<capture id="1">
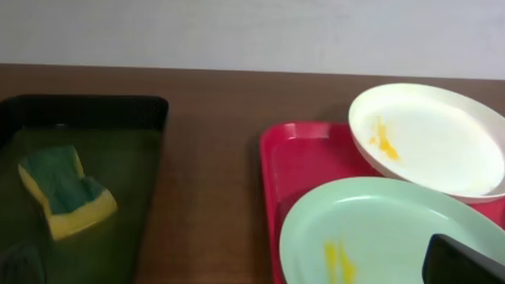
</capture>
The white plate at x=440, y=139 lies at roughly 453 mm from the camera.
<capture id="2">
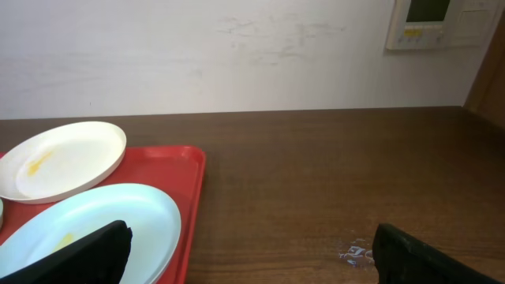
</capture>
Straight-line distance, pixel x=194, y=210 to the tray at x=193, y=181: 66 mm.
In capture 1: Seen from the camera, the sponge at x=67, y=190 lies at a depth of 326 mm.
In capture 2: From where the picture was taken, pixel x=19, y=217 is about 329 mm away.
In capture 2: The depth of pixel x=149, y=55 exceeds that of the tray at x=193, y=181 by 163 mm.
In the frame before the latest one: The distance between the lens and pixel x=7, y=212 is 325 mm.
